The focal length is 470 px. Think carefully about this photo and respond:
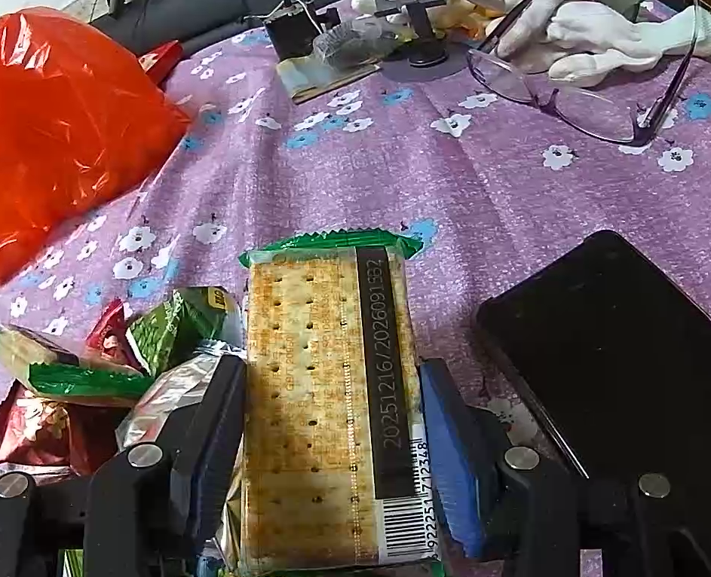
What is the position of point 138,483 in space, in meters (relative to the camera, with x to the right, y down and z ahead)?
(-0.038, 0.036, 0.071)

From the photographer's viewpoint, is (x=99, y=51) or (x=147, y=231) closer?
(x=147, y=231)

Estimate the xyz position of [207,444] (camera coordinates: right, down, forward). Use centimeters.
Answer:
(-2.9, 3.1, 8.5)

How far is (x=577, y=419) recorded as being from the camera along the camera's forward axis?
135 millimetres

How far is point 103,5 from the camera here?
1.32 m

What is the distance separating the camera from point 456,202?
227 mm

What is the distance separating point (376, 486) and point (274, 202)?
201 millimetres

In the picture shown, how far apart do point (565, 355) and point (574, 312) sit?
18 mm

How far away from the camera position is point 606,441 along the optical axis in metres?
0.13

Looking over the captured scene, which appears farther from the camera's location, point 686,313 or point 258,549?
point 686,313

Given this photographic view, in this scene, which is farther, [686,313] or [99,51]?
[99,51]

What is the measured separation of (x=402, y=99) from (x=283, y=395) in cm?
26.3

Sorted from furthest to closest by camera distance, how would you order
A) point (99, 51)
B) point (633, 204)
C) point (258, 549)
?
point (99, 51), point (633, 204), point (258, 549)

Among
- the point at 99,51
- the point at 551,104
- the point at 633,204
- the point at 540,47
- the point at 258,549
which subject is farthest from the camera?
the point at 99,51

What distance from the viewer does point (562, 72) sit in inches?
9.51

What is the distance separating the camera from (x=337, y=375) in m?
0.12

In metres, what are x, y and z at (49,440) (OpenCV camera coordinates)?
(-0.121, 0.064, 0.149)

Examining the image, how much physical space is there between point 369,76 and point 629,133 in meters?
0.23

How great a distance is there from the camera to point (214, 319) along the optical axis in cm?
20.7

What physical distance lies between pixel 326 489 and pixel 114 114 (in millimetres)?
353

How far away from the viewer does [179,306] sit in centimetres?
19.6

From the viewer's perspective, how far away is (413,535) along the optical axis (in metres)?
0.10

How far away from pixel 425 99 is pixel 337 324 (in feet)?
0.77
